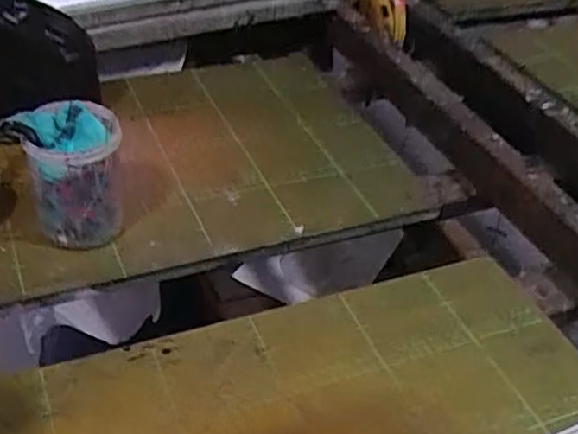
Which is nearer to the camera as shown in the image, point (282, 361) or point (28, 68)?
point (282, 361)

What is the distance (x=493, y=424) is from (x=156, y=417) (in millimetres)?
296

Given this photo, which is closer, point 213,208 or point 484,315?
point 484,315

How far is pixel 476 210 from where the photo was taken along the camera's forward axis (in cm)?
89.7

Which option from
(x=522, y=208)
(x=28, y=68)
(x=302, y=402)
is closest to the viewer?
(x=302, y=402)

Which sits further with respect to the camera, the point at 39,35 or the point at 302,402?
the point at 39,35

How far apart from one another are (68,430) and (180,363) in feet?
0.38

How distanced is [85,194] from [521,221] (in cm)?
57.3

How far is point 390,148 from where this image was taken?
40.55 inches

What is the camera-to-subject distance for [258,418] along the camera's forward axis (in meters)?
0.57

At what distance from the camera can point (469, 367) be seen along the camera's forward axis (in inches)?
24.98

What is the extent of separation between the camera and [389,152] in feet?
3.41

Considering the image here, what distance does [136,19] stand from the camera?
98.8cm

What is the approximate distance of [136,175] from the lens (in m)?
0.79

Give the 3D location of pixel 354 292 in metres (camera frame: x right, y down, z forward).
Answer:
(0.067, 0.078, 0.688)

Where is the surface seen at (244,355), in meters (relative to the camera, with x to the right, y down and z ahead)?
(-0.041, 0.129, 0.611)

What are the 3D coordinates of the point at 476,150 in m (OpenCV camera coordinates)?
(0.248, -0.087, 0.911)

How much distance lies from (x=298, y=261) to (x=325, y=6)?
1.785 feet

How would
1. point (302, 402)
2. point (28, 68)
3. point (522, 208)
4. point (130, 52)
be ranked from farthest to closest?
point (130, 52), point (522, 208), point (28, 68), point (302, 402)

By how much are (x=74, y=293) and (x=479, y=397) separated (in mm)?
397

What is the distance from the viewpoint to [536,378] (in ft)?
2.05

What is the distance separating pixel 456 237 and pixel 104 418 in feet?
1.71

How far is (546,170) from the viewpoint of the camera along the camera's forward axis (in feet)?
2.81
